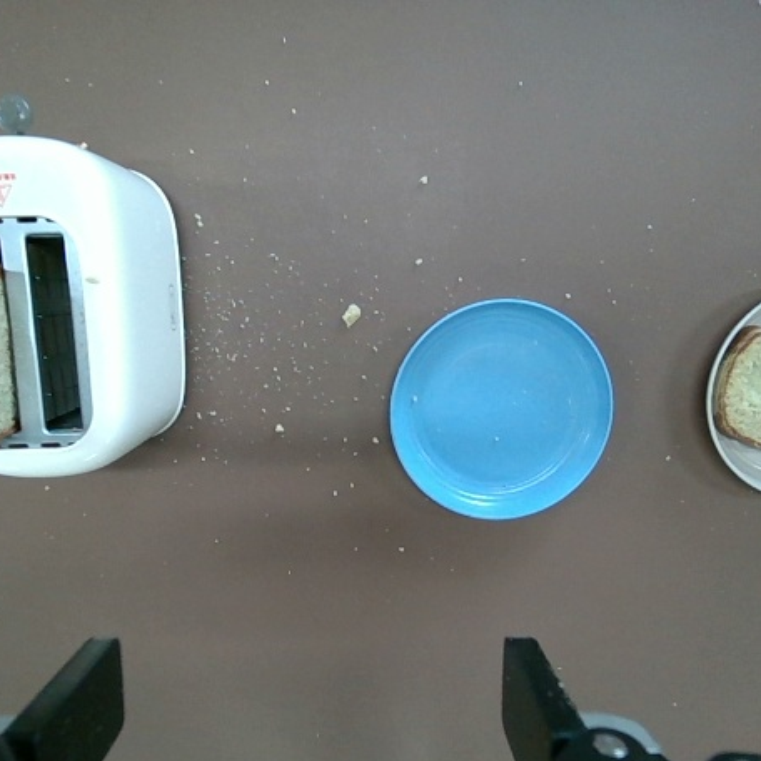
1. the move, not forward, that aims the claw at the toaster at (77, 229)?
left: 0.166 m and up: 0.153 m
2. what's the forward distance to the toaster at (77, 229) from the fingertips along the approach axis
around 0.256 m
